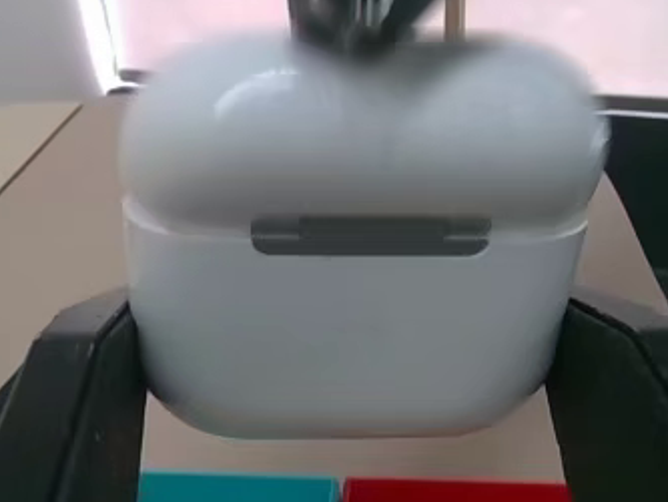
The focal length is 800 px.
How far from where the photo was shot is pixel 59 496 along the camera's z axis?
0.060m

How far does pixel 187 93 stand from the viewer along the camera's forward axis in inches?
2.91

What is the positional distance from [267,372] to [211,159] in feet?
0.088

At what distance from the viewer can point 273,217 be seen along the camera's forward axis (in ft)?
0.259

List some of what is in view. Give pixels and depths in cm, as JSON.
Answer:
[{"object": "white case", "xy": [348, 256], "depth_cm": 8.2}]

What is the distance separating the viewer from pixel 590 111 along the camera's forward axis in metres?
0.078

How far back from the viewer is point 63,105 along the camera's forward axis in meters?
0.711

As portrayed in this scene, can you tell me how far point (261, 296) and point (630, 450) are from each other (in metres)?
0.039

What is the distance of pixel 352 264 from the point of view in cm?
8.2

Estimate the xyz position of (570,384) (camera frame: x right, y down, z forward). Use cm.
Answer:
(2.7, 1.6, 9.4)

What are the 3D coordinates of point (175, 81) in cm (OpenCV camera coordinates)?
(-1.5, -1.6, 7.5)

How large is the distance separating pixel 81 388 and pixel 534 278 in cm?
4.7

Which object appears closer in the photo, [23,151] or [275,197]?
[275,197]

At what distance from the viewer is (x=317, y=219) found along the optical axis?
0.079 m

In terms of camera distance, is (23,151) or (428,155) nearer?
(428,155)

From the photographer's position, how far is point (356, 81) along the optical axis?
2.95 inches

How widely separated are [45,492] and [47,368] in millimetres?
18
